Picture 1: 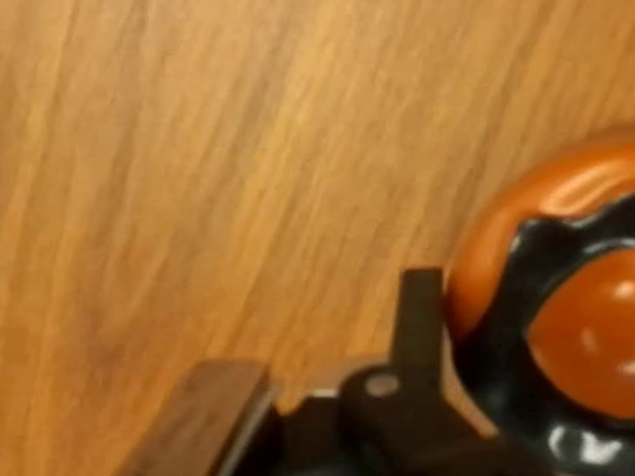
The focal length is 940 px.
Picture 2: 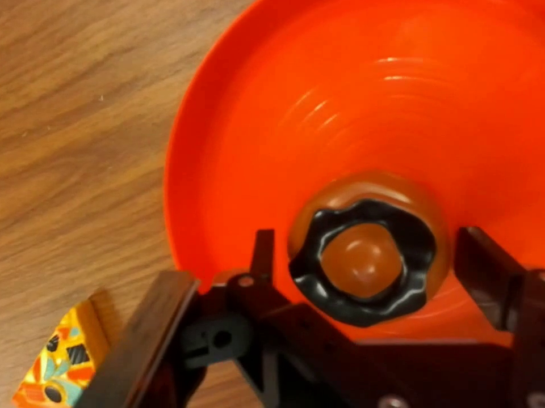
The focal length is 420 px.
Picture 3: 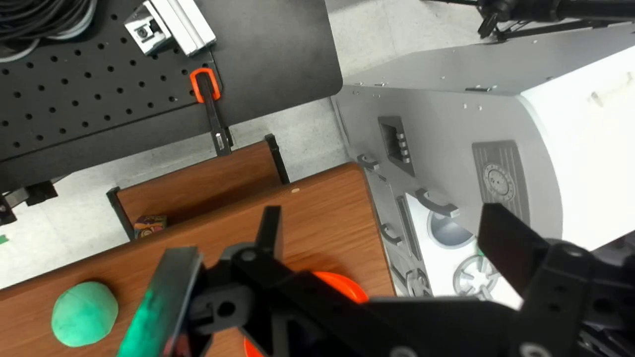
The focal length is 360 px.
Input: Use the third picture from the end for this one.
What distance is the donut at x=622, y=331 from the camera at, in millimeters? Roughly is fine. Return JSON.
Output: {"estimate_mm": 143}
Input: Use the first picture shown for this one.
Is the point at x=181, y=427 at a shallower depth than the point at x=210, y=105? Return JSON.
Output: {"estimate": true}
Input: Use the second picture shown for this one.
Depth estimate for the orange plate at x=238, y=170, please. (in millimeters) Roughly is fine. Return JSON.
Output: {"estimate_mm": 188}
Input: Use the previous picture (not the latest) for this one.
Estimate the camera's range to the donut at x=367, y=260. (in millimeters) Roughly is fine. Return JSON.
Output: {"estimate_mm": 149}
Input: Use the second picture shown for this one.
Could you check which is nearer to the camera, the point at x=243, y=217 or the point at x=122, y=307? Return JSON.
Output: {"estimate": "point at x=243, y=217"}
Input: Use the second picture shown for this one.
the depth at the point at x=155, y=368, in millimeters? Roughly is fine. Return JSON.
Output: {"estimate_mm": 87}
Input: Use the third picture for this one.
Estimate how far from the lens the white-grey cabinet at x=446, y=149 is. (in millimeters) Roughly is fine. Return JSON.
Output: {"estimate_mm": 596}
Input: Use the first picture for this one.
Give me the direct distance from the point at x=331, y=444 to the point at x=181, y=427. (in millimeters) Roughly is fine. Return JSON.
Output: {"estimate_mm": 18}
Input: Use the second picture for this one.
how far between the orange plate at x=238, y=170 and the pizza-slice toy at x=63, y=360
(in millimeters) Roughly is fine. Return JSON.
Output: {"estimate_mm": 133}
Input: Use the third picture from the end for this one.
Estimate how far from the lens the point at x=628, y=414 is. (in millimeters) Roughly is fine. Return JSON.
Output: {"estimate_mm": 146}
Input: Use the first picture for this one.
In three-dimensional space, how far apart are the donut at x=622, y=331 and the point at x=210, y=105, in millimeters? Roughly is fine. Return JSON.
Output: {"estimate_mm": 92}
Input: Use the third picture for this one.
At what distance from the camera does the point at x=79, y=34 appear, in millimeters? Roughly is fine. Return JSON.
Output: {"estimate_mm": 386}
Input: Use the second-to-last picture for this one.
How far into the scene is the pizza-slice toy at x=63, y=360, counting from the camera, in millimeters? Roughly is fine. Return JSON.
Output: {"estimate_mm": 216}
